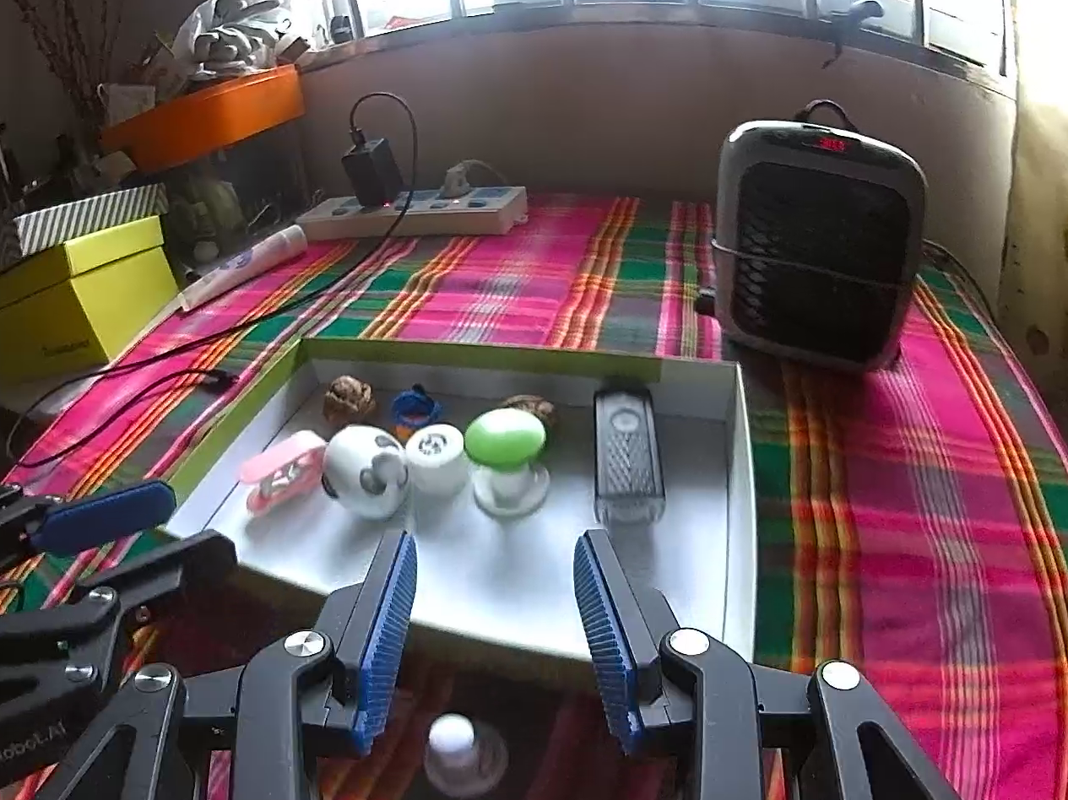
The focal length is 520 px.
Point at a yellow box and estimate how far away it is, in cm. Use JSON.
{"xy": [73, 303], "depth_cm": 36.2}
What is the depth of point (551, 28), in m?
0.462
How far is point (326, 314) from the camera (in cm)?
38.6
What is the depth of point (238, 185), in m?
0.548
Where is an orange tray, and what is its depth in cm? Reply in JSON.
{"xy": [208, 109], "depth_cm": 44.5}
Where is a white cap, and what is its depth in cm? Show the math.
Pixel: (437, 457)
Opposite edges: (432, 425), (443, 499)
Apparent span = sqrt((443 - 432)^2 + (499 - 425)^2) = 75 px
True span ≈ 3.4 cm
Distance = focal length * true span / apparent span = 520 * 3.4 / 75 = 23.6 cm
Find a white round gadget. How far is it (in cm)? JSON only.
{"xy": [364, 472], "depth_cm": 21.3}
